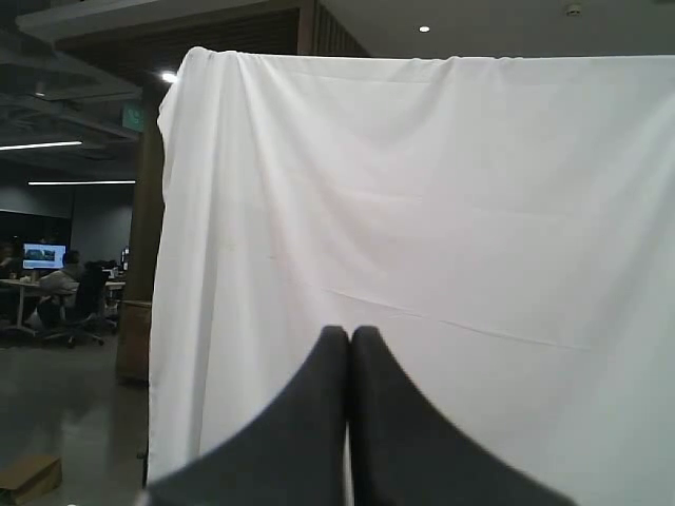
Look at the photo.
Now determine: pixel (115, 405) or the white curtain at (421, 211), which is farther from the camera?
Pixel (115, 405).
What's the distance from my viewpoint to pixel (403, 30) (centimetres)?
Approximately 293.1 centimetres.
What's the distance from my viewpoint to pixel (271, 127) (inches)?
Approximately 45.3 inches.
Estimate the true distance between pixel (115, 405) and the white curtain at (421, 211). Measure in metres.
Approximately 3.348 metres.
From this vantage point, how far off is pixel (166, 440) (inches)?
Approximately 49.5 inches.
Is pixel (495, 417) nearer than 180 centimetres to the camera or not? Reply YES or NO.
YES.
